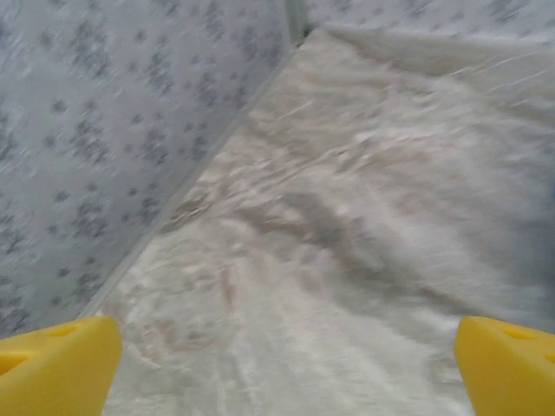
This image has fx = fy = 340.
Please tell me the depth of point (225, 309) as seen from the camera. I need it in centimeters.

31.6 cm

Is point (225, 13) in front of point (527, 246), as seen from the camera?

No

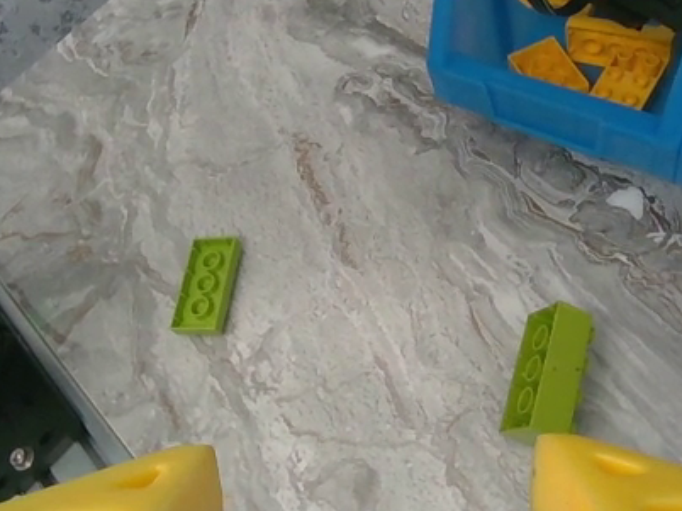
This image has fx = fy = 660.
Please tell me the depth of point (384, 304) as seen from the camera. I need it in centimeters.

38.6 cm

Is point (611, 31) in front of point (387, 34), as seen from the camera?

Yes

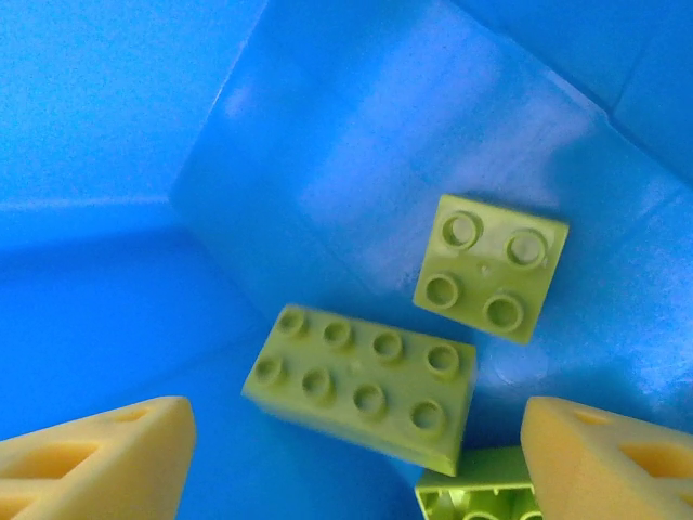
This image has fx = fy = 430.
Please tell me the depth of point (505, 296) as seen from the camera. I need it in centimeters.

10.2 cm

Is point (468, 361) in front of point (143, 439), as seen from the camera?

No

